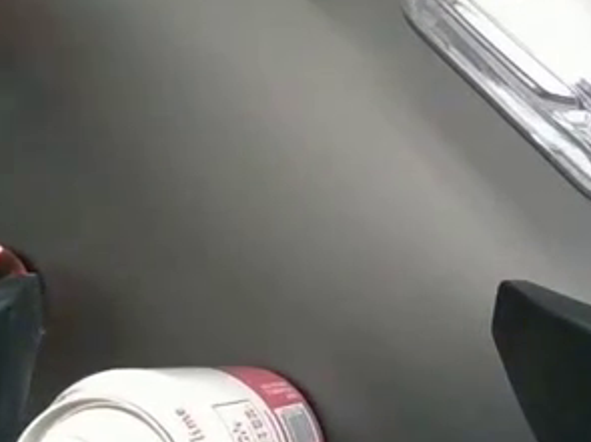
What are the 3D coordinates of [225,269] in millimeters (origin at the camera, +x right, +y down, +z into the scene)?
(-32, 21, 289)

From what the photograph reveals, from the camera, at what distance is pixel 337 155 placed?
0.286 m

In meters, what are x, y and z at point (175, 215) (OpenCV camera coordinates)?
(-0.057, -0.003, 0.301)

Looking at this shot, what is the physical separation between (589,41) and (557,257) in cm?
8.7

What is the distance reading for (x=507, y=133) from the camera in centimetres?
27.0

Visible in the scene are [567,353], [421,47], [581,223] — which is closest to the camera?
[567,353]

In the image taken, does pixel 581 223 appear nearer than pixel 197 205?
Yes

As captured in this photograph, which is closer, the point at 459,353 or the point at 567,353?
the point at 567,353

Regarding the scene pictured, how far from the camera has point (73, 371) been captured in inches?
11.77

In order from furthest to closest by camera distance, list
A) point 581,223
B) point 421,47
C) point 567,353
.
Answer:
1. point 421,47
2. point 581,223
3. point 567,353

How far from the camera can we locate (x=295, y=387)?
272 mm

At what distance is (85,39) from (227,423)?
0.781 ft

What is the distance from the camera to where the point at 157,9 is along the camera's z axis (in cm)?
32.5

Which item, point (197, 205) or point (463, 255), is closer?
point (463, 255)

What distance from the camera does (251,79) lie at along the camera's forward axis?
30.3 centimetres

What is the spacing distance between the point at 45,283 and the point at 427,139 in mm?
194

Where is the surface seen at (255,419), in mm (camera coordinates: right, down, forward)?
(-13, 60, 200)

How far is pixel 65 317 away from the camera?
30.5 cm

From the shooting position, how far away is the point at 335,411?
26.7cm

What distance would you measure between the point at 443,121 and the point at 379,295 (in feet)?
0.253

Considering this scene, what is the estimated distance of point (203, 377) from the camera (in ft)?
0.658

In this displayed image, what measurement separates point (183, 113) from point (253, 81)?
3.8 cm
